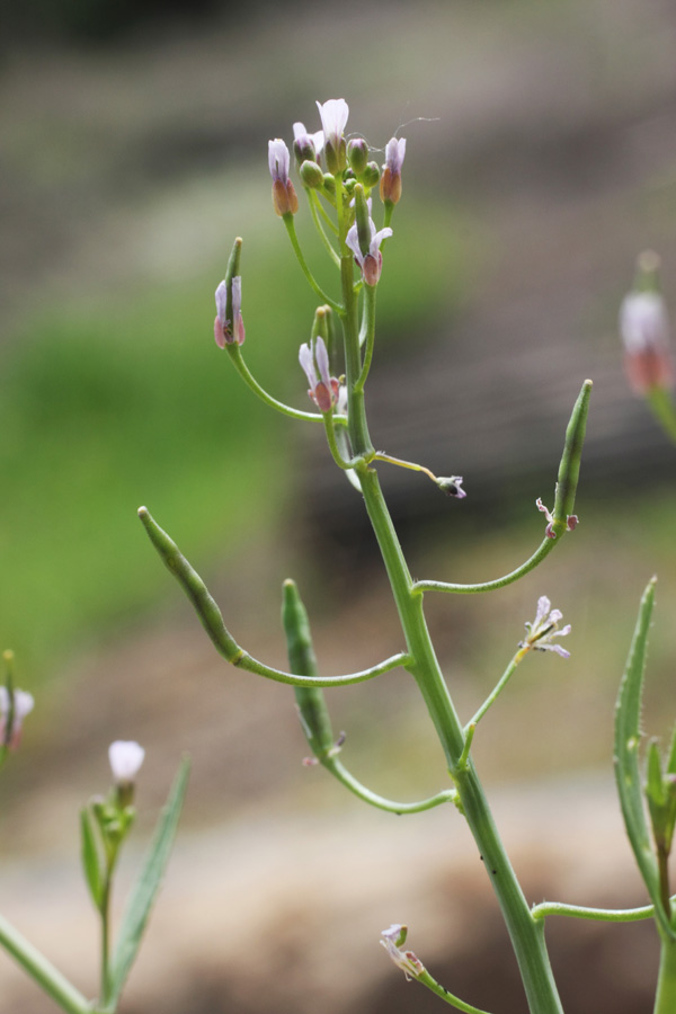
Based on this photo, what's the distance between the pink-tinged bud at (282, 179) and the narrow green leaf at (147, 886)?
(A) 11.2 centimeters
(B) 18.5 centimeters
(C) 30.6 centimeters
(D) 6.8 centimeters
(D)
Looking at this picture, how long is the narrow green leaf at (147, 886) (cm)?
2.3 centimeters
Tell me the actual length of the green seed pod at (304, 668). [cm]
1.4 centimeters
